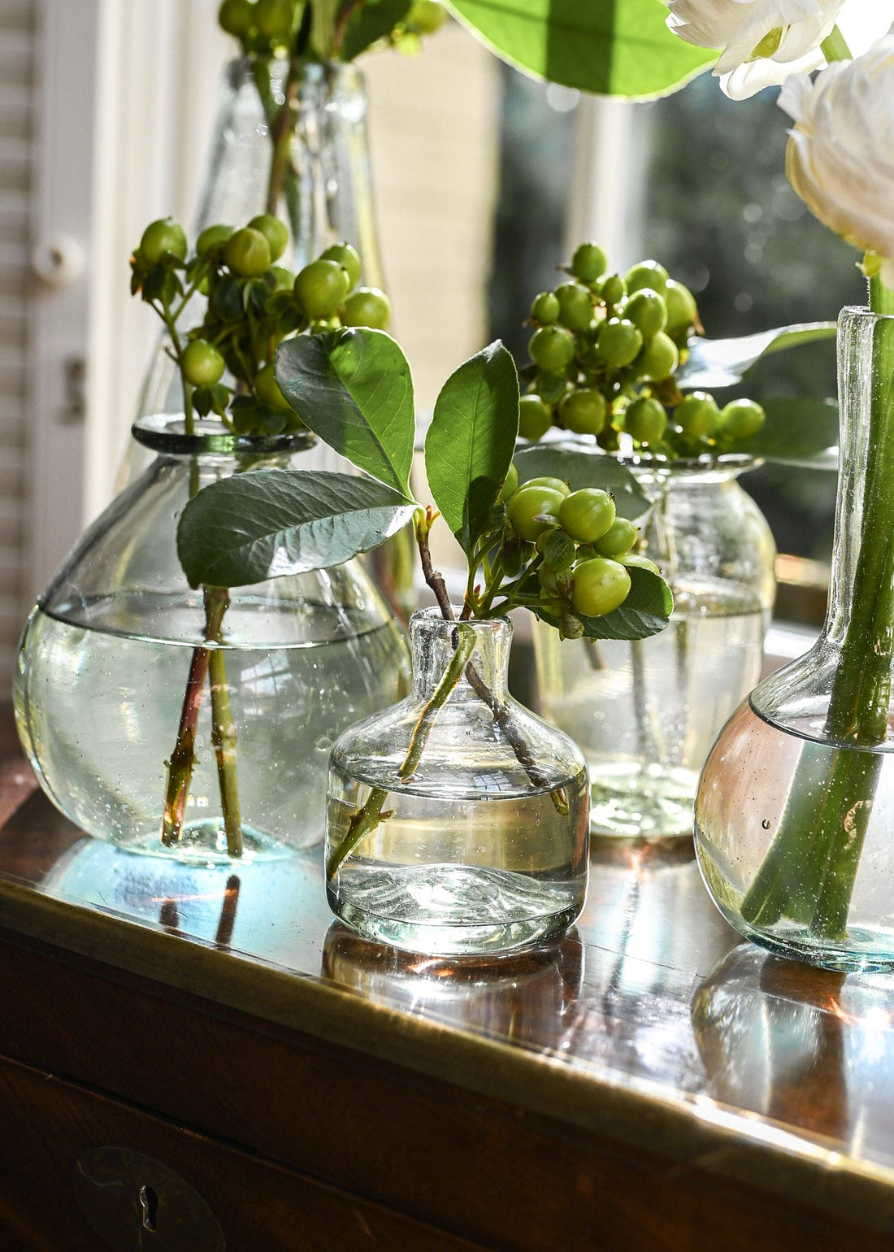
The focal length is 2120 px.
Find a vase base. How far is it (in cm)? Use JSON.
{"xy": [455, 908], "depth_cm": 52.0}
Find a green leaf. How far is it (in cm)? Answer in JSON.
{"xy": [284, 525], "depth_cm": 49.9}
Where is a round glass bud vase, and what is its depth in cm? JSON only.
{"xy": [198, 674], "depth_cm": 55.8}
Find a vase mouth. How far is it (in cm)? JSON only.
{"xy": [212, 438], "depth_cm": 55.9}
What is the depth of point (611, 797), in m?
0.633
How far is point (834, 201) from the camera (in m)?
0.452
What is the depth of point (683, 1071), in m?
0.481
